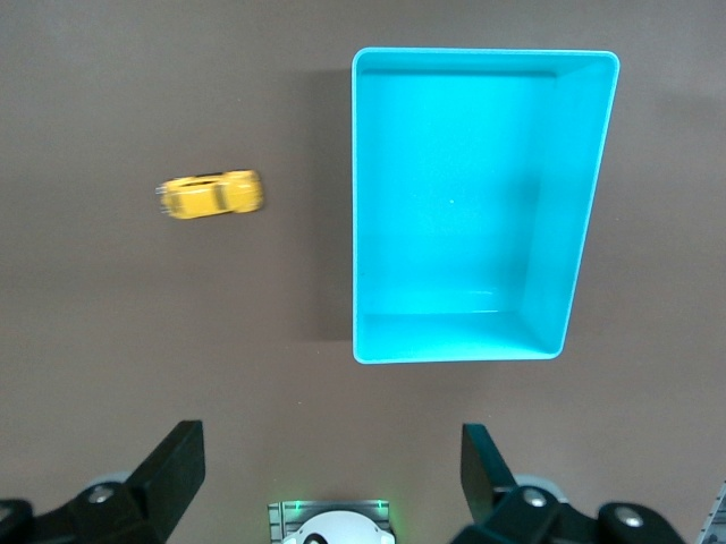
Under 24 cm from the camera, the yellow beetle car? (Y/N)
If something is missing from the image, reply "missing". N
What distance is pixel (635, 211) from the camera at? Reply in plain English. The distance from the camera to pixel (635, 211) is 55.0 cm.
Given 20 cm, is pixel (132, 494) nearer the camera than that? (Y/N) Y
